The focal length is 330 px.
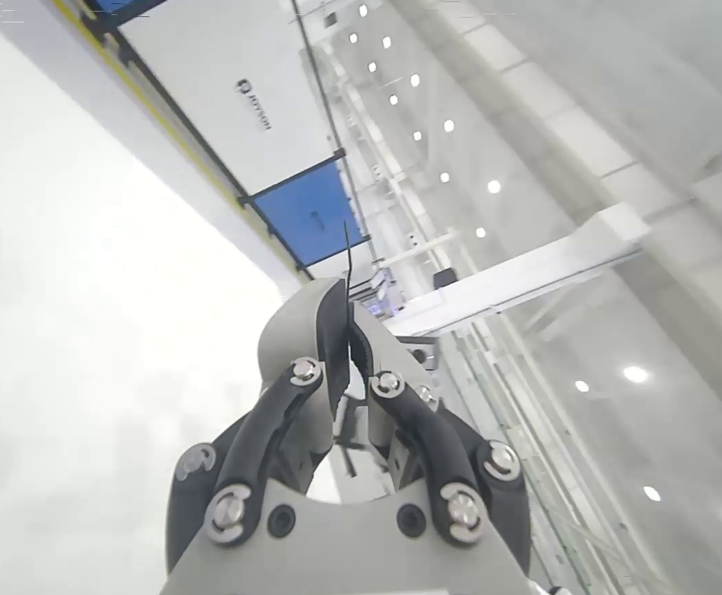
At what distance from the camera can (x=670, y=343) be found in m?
3.390

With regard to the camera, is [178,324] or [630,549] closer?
[178,324]

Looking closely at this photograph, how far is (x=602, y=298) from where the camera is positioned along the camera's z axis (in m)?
4.142

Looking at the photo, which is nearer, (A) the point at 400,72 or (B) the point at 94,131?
(B) the point at 94,131

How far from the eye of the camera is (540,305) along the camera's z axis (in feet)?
16.958

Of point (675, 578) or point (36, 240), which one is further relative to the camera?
point (675, 578)

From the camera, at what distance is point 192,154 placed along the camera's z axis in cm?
211.2

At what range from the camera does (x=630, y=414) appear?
156.51 inches

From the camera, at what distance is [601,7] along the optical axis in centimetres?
327.6

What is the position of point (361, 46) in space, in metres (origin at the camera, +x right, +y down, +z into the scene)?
(-0.005, -5.607, 6.886)

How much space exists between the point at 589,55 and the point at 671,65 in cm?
87.3

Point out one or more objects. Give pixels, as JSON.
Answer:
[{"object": "zip tie", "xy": [348, 253]}]

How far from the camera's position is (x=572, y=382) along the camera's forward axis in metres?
4.873

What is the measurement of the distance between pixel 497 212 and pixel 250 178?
4.305 meters

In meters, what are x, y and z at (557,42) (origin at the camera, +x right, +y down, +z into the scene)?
(2.366, -3.085, 3.802)

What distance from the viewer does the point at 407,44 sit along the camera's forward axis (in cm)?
577.4

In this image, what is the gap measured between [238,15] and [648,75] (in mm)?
3898

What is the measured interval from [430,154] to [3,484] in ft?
22.807
